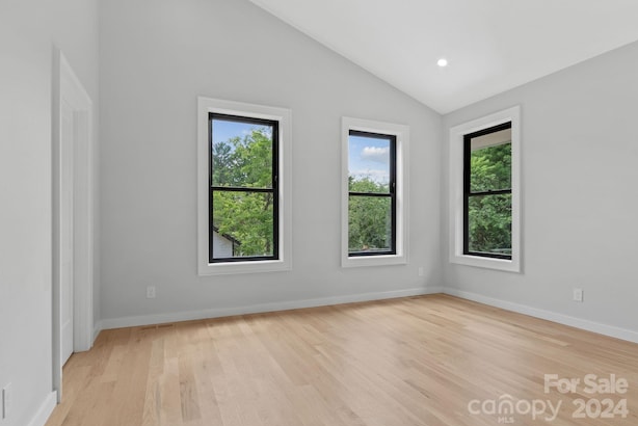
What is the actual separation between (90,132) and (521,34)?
3885 millimetres

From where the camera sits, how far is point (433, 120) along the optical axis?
5.20m

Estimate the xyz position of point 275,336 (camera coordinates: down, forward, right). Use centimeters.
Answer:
(109, 330, -38)

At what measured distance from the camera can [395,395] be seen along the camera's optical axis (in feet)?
7.19

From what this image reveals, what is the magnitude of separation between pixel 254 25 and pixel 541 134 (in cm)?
330

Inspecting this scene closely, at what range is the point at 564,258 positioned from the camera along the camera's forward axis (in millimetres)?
3650

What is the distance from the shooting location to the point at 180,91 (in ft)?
12.4

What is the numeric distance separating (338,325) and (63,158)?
2.71 meters

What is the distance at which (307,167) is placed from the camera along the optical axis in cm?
437

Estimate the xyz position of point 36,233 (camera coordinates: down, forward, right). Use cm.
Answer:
(10, 185, -140)

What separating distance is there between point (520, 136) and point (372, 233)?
2036mm

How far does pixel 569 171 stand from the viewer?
3.62 meters

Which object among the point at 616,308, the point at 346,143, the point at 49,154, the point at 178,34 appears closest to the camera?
the point at 49,154

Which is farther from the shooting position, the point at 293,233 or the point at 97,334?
the point at 293,233

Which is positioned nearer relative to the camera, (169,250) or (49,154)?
(49,154)

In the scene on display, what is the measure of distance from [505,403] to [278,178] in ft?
9.97

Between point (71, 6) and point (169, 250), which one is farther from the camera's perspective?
point (169, 250)

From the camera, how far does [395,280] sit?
4913 millimetres

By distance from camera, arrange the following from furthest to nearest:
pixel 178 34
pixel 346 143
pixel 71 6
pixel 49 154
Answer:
1. pixel 346 143
2. pixel 178 34
3. pixel 71 6
4. pixel 49 154

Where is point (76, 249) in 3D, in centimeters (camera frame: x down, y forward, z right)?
(29, 291, -190)

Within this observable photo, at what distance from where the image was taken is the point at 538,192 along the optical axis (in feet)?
12.8

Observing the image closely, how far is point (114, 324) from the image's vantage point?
3507 millimetres

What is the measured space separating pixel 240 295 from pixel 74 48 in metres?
2.63
